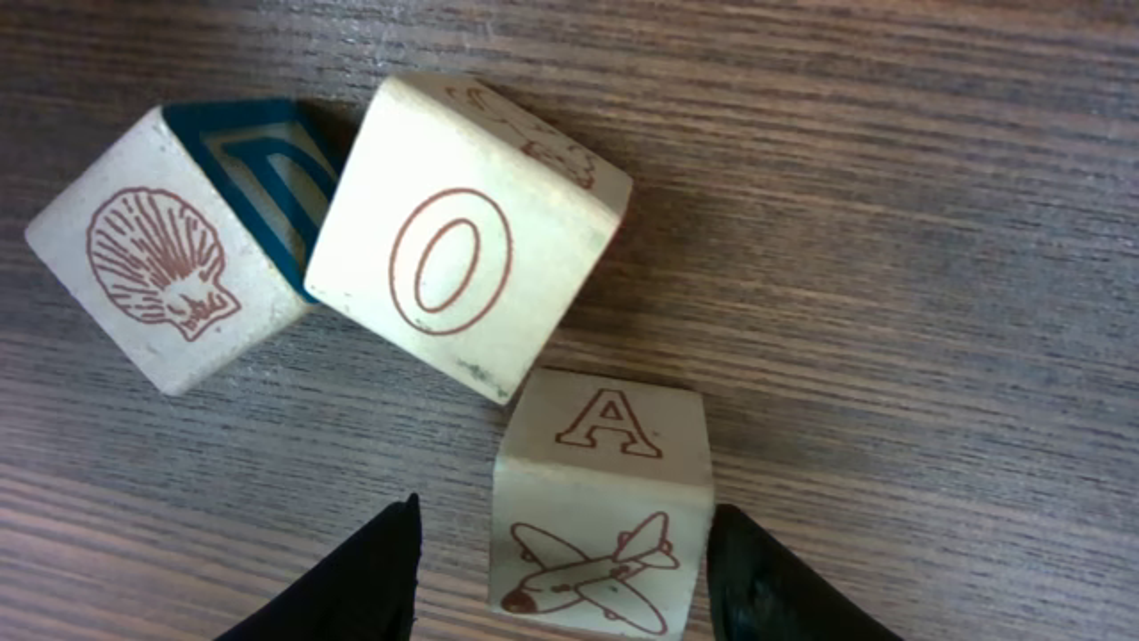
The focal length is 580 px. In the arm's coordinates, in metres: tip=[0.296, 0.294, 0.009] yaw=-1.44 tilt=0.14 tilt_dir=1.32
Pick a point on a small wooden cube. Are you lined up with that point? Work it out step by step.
Small wooden cube: at (602, 465)
Going straight down, the gripper lands at: (563, 530)
Offset right in the image ~ 0.007 m
Offset up in the image ~ 0.019 m
Image right, in the arm's axes = (cos(yaw), sin(yaw)) = (cos(-1.44), sin(-1.44)) = (0.130, -0.991)
Image up, in the arm's axes = (-sin(yaw), cos(yaw)) = (0.991, 0.130)
Move = offset right * image right + offset up * image up = 0.007 * (0.130, -0.991) + 0.019 * (0.991, 0.130) = (0.020, -0.004) m
New position = tip + move = (0.296, 0.294) + (0.020, -0.004) = (0.316, 0.290) m
Distance to move = sqrt(0.020**2 + (-0.004)**2) = 0.02040 m
Lined up (within 0.02 m)? 0.02040 >= 0.02, so no
